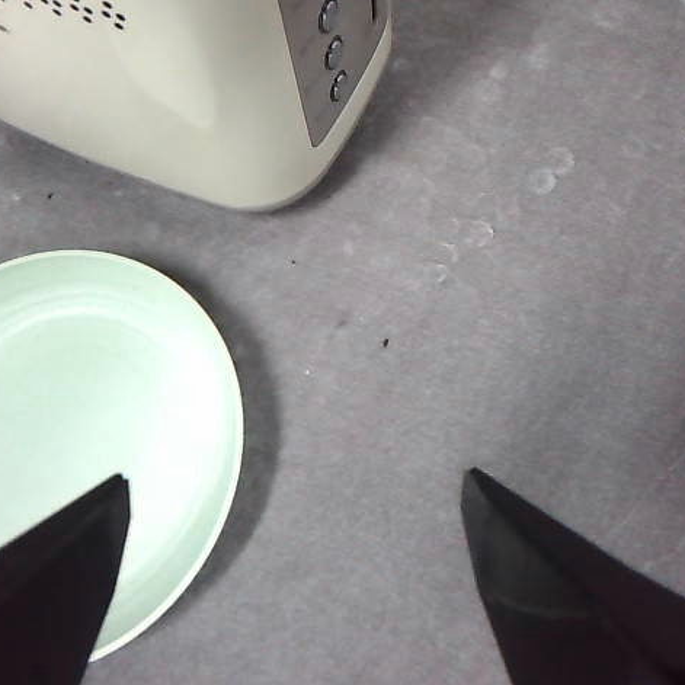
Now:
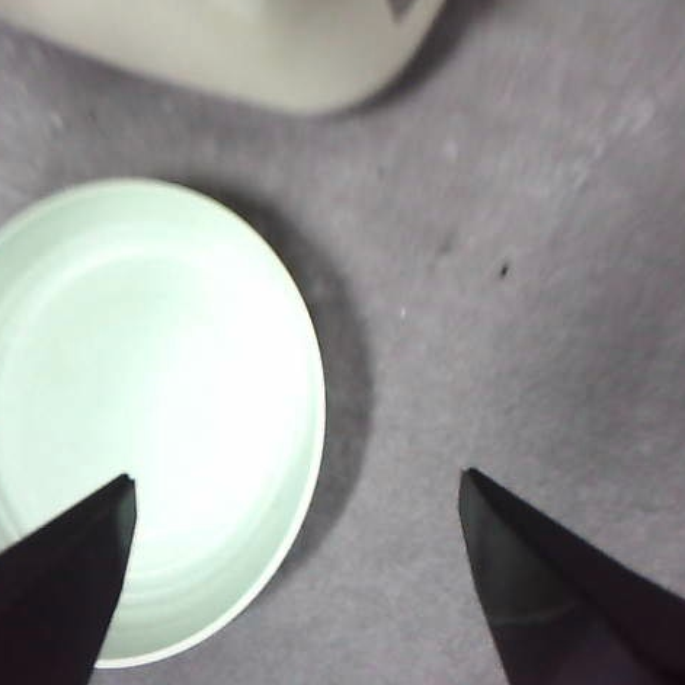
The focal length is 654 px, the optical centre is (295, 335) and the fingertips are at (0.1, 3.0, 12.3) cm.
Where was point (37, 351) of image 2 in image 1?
out of view
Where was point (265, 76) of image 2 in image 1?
[212, 176]
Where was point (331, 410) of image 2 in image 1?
[246, 449]
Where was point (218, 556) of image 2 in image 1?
[136, 578]
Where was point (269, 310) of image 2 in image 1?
[199, 363]
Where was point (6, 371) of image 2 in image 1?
out of view
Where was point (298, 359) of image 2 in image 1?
[222, 404]
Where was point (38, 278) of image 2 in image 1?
out of view
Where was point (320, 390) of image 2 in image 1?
[239, 429]
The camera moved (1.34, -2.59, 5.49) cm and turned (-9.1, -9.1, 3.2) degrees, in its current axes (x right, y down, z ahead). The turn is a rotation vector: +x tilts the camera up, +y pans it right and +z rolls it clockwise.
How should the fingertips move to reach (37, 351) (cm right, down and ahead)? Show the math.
Same point in image 1: out of view, so can't triangulate
Depth ≈ 30.9 cm
Right of the camera = (x − centre x) × depth / focal length = (37 − 295) × 30.9 / 654 = -12.2 cm
Down from the camera = (y − centre y) × depth / focal length = (351 − 335) × 30.9 / 654 = 0.8 cm
Offset = (right, down, depth) − fingertips = (-12.2, 0.8, 30.9) − (0.1, 3.0, 12.3) = (-12.3, -2.2, 18.6) cm
Is that point where the fingertips would close? no
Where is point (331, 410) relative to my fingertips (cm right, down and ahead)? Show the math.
Same point in image 1: (246, 449)
Lens distortion: small
Without the rotation = (246, 449) rotated by (9.1, 9.1, -3.2) degrees = (354, 344)
Shift in y = 344 − 410 = -66 px
Pixels from centre = 344 − 335 = 9 px
Depth = (focal length × move down − pixels from centre × move ahead) / shift = (654 × (-2.59) − 9 × 5.49) / (-66) = (-1693.86 − 49.41) / (-66) = -1743.27 / (-66) = 26.4 cm
Right of the camera = (x − centre x) × depth / focal length = (331 − 295) × 26.4 / 654 = 1.5 cm
Down from the camera = (y − centre y) × depth / focal length = (410 − 335) × 26.4 / 654 = 3.0 cm
Offset = (right, down, depth) − fingertips = (1.5, 3.0, 26.4) − (0.1, 3.0, 12.3) = (1.4, 0.0, 14.1) cm
Is that point where the fingertips would close? no
